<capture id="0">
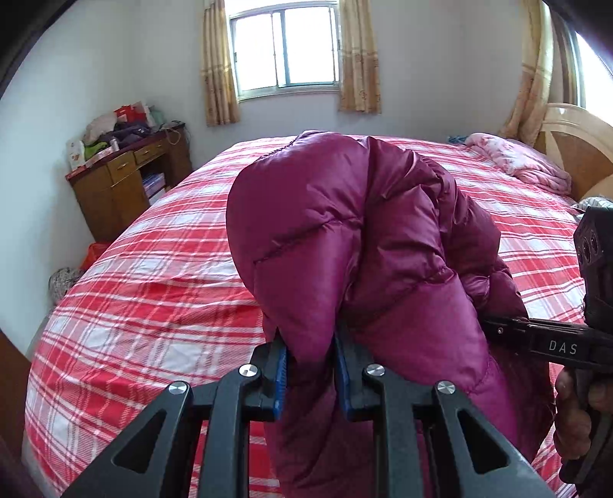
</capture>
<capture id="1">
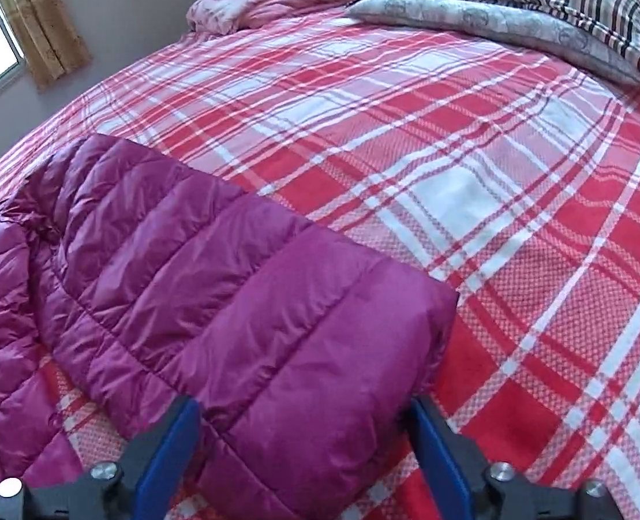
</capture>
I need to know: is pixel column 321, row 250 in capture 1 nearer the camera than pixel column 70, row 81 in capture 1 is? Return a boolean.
True
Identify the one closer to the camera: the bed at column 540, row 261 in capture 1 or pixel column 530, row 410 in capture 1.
Pixel column 530, row 410 in capture 1.
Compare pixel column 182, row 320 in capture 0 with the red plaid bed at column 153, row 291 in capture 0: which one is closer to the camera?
Pixel column 182, row 320 in capture 0.
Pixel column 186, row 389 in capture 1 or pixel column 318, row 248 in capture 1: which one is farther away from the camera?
Pixel column 318, row 248 in capture 1.
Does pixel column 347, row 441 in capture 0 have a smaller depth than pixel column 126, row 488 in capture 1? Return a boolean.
False
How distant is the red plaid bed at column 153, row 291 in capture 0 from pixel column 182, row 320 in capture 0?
9.5 centimetres.
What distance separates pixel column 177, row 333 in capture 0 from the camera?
25.4 centimetres.
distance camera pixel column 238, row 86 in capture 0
176.3 centimetres.
